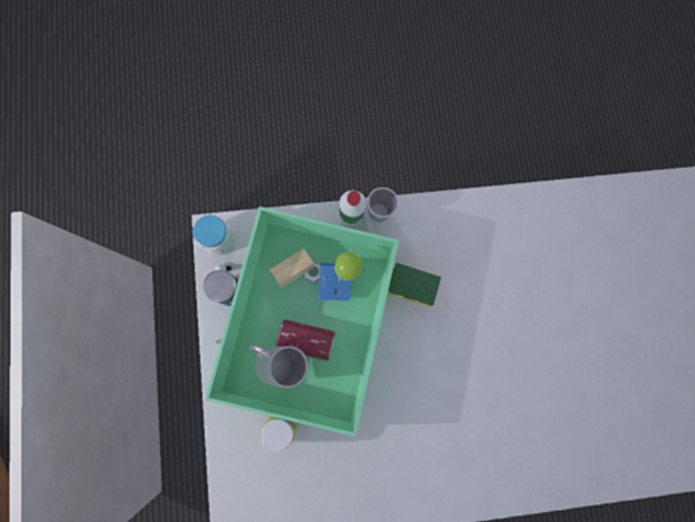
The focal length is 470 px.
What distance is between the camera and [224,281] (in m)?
0.949

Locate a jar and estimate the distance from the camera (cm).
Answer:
[213, 235], 99.2 cm

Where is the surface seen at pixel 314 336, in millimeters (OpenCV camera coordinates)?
(-69, 159, 993)

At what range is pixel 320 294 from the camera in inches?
41.00

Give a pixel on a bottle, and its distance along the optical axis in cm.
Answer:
(352, 208), 100.5 cm

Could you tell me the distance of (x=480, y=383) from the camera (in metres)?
1.056

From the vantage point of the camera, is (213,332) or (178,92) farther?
(178,92)

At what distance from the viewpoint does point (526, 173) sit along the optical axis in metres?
1.818

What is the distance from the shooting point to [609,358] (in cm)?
107.8

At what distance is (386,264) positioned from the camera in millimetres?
1074

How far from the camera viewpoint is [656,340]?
108.9 cm

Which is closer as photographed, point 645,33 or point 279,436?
point 279,436

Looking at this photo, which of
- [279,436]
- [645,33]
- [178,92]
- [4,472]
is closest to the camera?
[279,436]

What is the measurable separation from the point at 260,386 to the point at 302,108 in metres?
1.175

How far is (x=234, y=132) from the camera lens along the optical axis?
1.797m

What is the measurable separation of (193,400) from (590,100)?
6.212 ft

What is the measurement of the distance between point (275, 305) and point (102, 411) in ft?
1.901

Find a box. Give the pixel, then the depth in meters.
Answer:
(332, 284), 1.037 meters

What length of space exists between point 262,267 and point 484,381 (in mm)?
566

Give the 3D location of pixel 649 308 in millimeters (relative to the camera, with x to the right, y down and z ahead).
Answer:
(706, 111, 1102)
